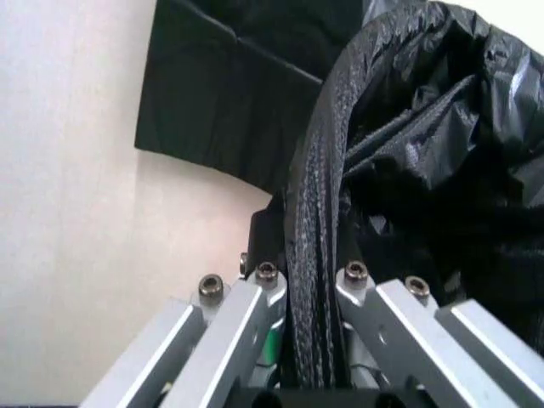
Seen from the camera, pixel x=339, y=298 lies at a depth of 0.085 m.
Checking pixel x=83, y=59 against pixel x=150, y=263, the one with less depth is pixel x=83, y=59.
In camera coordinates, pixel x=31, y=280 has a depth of 0.359 m.
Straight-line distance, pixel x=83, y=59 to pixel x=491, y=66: 0.362 m.
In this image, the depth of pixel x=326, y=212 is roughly 0.096 m.
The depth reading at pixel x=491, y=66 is 0.145 m.
